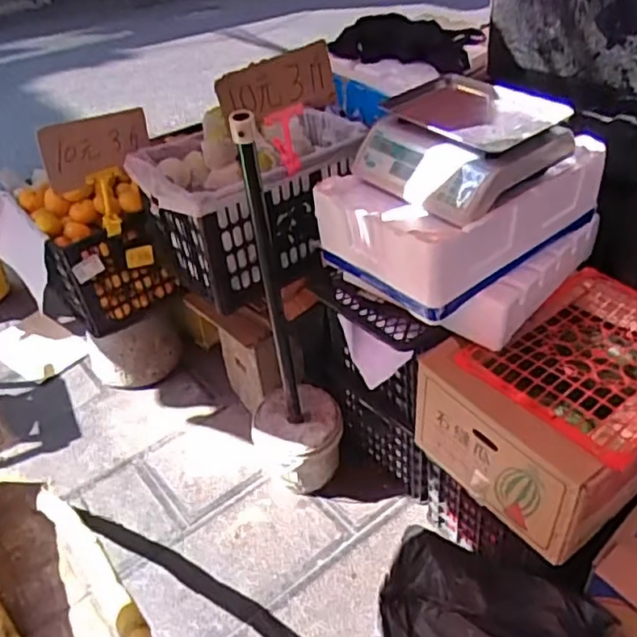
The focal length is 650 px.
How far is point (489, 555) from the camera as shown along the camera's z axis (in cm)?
141.1

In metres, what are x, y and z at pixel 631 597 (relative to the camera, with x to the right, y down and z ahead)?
(0.568, 0.507, 1.166)

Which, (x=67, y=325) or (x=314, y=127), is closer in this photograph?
(x=314, y=127)

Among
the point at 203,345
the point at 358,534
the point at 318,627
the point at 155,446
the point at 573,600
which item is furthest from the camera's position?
the point at 203,345

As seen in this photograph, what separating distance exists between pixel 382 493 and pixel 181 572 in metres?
0.520

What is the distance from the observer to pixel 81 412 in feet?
6.432

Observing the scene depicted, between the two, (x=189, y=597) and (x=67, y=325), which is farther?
(x=67, y=325)

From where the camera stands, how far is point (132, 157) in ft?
4.704

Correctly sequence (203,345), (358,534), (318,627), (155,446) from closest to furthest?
(318,627) < (358,534) < (155,446) < (203,345)

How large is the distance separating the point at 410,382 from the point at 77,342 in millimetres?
1330

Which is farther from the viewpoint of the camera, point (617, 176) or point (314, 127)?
point (314, 127)

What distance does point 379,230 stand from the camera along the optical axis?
119.7cm

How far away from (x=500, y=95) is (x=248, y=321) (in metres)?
0.735

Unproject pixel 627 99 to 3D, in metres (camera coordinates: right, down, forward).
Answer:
(0.646, -0.457, 1.347)

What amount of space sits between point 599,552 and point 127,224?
1.246 meters

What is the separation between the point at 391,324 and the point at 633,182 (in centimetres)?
63.9

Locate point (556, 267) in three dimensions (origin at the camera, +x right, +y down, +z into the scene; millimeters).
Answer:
(495, -106, 1339)

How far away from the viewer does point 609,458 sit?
1052 mm

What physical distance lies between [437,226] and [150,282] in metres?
0.835

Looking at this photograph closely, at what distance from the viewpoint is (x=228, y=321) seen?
1501 millimetres

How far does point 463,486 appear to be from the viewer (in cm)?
131.1

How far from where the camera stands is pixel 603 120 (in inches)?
56.00

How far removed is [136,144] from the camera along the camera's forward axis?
4.850ft
